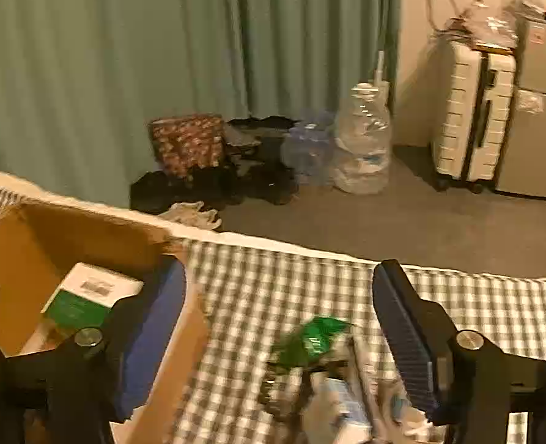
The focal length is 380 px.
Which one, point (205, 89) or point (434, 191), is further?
point (205, 89)

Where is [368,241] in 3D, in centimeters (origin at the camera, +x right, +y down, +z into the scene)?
(35.4, 7.9, 137.8)

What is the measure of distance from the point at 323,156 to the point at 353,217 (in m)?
0.295

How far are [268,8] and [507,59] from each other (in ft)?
4.060

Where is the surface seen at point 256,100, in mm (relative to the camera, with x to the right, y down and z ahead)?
(-97, -695, 2093)

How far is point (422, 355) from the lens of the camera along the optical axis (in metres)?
0.074

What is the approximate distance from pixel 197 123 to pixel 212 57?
1.335ft

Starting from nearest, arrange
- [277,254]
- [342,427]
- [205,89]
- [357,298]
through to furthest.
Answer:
[342,427]
[357,298]
[277,254]
[205,89]

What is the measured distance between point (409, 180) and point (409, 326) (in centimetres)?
170.3

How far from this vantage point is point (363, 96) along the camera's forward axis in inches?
53.92

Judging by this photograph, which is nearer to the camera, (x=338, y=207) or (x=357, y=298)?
(x=357, y=298)

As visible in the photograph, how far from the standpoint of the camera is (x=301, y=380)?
0.347 metres

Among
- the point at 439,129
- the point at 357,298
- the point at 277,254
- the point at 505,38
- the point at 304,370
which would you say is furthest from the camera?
the point at 439,129

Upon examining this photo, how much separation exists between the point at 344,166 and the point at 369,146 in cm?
14.4

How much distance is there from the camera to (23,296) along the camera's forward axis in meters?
0.368

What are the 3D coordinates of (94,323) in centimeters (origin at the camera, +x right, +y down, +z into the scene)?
(-16.3, 9.8, 31.3)

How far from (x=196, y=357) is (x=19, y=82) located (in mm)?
915

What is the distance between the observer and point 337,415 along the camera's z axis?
0.250 metres

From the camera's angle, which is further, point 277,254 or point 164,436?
point 277,254

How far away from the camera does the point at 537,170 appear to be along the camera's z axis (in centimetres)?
137.1

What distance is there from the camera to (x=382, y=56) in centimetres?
171.1

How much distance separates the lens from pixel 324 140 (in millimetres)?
1557

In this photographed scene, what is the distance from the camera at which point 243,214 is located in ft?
4.974
